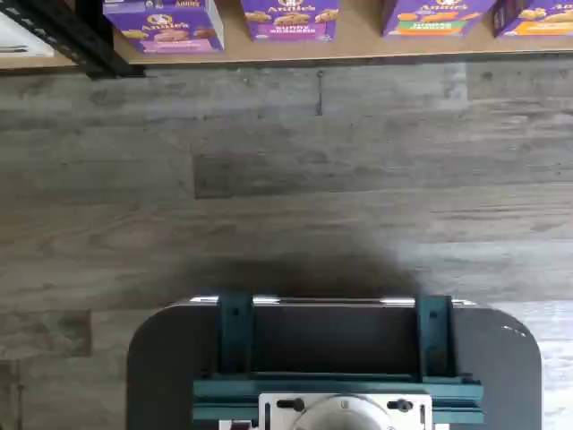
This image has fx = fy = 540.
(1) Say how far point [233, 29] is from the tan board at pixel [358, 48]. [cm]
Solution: Roughly 21.6cm
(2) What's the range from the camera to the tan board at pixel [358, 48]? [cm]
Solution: Roughly 92.1cm
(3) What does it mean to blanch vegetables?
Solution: Boil briefly, then cool in ice water
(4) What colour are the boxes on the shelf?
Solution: They are mostly purple.
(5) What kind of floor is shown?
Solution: It is a greyish floor with a wood-plank look.
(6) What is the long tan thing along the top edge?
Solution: A shelf board
